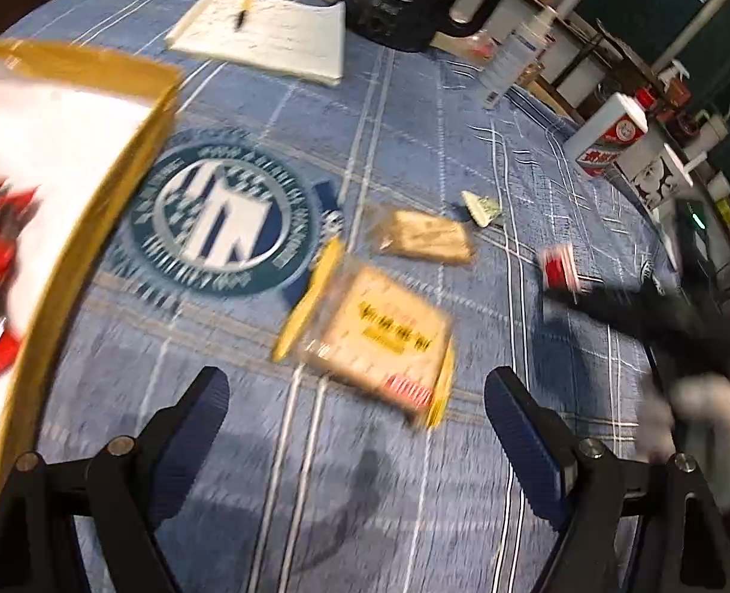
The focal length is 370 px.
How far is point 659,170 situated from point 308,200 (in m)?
0.602

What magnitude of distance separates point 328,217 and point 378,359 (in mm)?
103

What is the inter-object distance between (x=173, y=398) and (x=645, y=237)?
686mm

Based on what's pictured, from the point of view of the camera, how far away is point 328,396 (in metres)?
0.191

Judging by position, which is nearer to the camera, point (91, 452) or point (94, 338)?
point (91, 452)

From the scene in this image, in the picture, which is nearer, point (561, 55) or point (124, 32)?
point (124, 32)

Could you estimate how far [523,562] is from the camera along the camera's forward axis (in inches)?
7.44

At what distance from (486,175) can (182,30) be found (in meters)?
0.340

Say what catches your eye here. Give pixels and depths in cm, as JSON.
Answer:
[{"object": "yellow cracker pack", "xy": [379, 343], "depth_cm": 19.5}, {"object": "tan snack pack", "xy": [428, 236], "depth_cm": 25.8}, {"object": "white spray bottle", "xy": [524, 40], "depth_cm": 33.2}, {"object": "white-and-red bottle", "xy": [613, 134], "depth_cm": 40.8}, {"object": "small green-and-white packet", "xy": [481, 207], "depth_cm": 28.3}, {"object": "blue tablecloth", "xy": [298, 478], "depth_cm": 16.6}]

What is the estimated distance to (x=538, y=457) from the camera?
0.076 meters

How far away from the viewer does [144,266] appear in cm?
17.4

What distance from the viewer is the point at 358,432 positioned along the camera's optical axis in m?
0.189

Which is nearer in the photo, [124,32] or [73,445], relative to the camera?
[73,445]

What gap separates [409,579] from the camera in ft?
0.529

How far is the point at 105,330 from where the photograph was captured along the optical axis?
0.501ft

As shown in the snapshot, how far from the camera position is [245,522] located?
0.146m

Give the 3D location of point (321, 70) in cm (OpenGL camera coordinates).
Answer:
(-4.0, 21.0, -29.6)

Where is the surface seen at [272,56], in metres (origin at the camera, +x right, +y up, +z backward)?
(-0.087, 0.226, -0.286)
